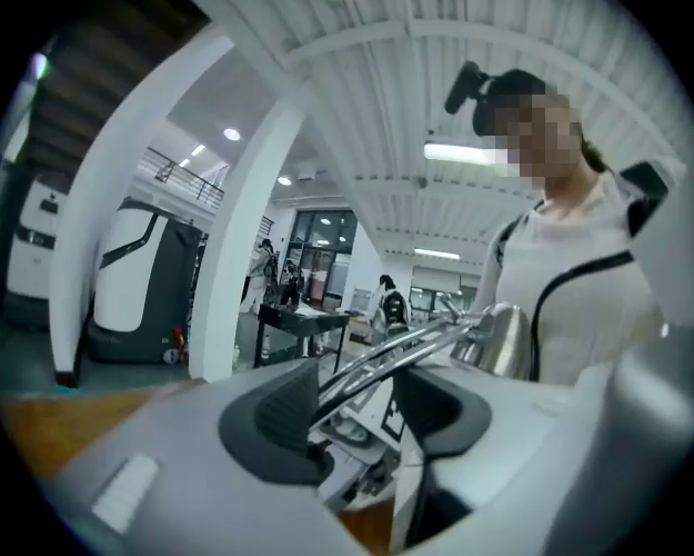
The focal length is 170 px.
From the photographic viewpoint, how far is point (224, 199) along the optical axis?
875mm

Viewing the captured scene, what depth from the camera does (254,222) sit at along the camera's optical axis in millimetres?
949

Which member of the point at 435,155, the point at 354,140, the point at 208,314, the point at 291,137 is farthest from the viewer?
the point at 354,140

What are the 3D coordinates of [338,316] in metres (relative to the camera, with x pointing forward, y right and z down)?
(1.553, -0.084, 0.363)

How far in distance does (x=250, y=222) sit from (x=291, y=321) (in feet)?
2.384

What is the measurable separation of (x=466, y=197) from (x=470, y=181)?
23.3 cm

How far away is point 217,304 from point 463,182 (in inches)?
114.53

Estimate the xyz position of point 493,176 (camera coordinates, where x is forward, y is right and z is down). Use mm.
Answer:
(1481, 1841, -1286)

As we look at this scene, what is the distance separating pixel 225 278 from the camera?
32.93 inches

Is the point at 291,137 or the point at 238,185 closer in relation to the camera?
the point at 238,185

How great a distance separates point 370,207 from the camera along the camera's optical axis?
291.2cm

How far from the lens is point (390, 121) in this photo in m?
1.255

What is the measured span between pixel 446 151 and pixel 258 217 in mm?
1665

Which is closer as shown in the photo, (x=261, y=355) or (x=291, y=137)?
(x=291, y=137)

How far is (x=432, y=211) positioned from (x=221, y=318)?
123.74 inches

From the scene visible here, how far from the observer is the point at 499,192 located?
167.8 cm

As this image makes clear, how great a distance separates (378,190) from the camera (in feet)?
7.669

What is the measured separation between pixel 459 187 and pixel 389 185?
101.4 cm

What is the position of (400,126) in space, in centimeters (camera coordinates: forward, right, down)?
(127.6, 52.2, -151.9)

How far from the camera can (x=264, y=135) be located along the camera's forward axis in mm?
876

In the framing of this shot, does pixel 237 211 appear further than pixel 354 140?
No

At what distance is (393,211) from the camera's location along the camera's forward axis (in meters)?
2.887

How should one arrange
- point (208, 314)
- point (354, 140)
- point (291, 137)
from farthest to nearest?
point (354, 140) > point (291, 137) > point (208, 314)
